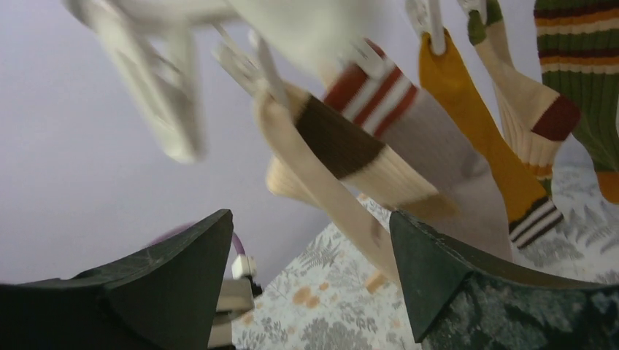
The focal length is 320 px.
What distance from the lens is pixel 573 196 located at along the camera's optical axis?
49.8cm

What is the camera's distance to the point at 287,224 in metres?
0.820

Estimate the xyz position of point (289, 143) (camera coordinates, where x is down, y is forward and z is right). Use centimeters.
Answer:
(-2.0, 17.6, -1.3)

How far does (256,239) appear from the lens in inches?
30.95

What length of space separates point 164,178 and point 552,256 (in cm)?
70.3

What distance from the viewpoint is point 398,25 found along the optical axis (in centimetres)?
65.4

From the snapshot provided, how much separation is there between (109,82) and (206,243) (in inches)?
25.02

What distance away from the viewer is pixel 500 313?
0.063m

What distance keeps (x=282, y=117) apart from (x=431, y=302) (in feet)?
0.392

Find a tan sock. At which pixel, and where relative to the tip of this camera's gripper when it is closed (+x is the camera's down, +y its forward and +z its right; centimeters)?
(343,146), offset (-3.8, 4.5, 2.0)

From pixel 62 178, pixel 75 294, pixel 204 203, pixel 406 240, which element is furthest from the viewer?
pixel 204 203

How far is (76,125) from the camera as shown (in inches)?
23.10

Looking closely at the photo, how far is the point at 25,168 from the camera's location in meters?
0.563

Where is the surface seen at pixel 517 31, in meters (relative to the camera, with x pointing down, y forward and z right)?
(-0.224, 0.475, 0.312)

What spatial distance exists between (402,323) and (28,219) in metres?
0.687

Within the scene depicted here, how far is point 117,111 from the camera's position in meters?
0.613

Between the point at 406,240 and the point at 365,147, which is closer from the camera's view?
the point at 406,240

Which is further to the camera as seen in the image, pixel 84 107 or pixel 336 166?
pixel 84 107
